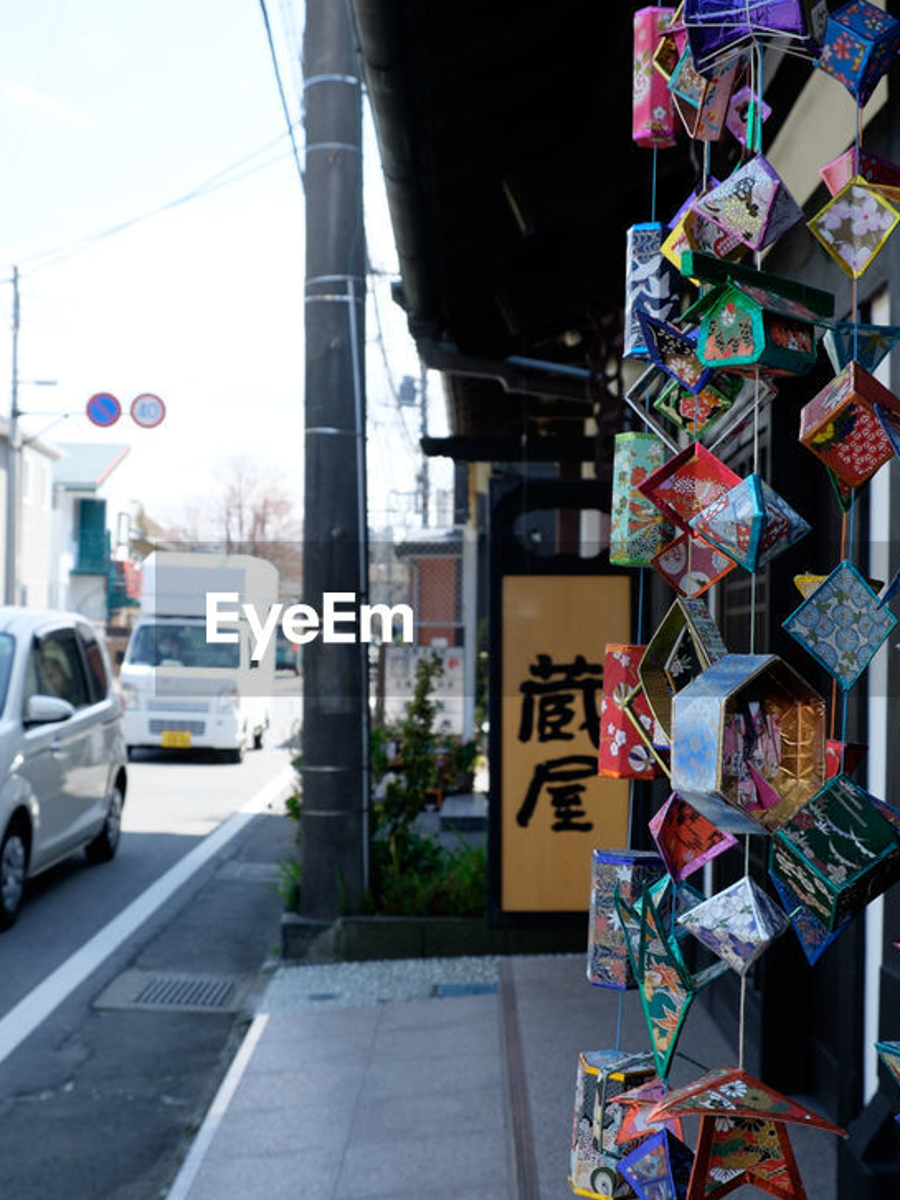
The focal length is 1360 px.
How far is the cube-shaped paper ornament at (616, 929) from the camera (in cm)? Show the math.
Opposite edges: (627, 850), (620, 990)
True size ≈ 17.4 cm
Size in the image = √((627 − 620)² + (990 − 850)²) = 140 px
Distance from the camera = focal length × true size ÷ size in the image = 1360 × 17.4 ÷ 140 = 169.0 cm
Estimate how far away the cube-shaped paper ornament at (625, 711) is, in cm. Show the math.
Opposite edges: (629, 644), (629, 778)
True size ≈ 18.7 cm
Size in the image = 778 − 644 = 134 px
Distance from the camera = focal length × true size ÷ size in the image = 1360 × 18.7 ÷ 134 = 189.8 cm
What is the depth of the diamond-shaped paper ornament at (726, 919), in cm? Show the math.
Opposite edges: (680, 915), (744, 974)
True size ≈ 8.7 cm
Size in the image = √((744 − 680)² + (974 − 915)²) = 87 px
Distance from the camera = focal length × true size ÷ size in the image = 1360 × 8.7 ÷ 87 = 136.0 cm
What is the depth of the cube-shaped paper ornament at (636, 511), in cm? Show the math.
Opposite edges: (647, 432), (642, 567)
True size ≈ 15.8 cm
Size in the image = √((647 − 642)² + (567 − 432)²) = 135 px
Distance from the camera = focal length × true size ÷ size in the image = 1360 × 15.8 ÷ 135 = 159.2 cm
